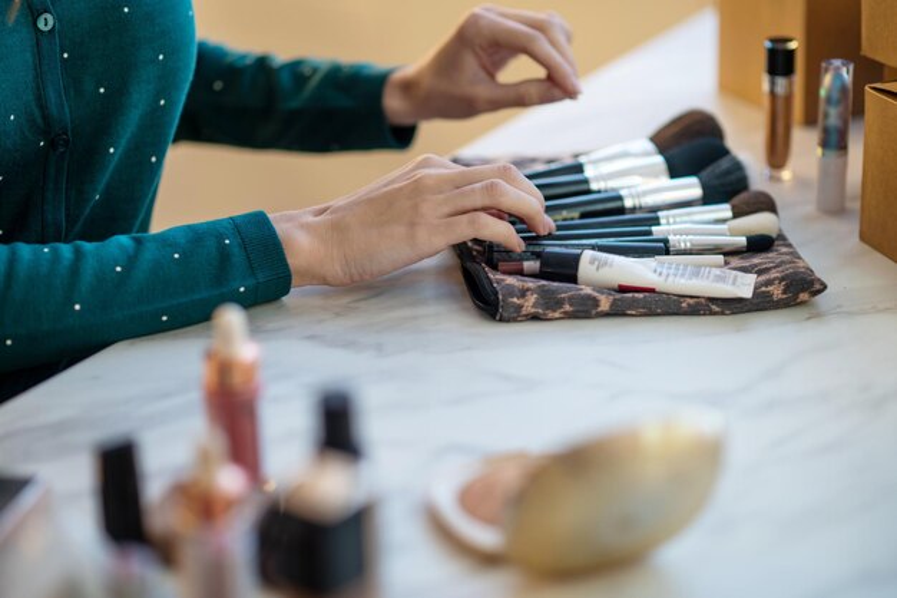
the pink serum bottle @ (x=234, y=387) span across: 22 mm
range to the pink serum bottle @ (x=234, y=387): 791 mm
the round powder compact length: 115 mm
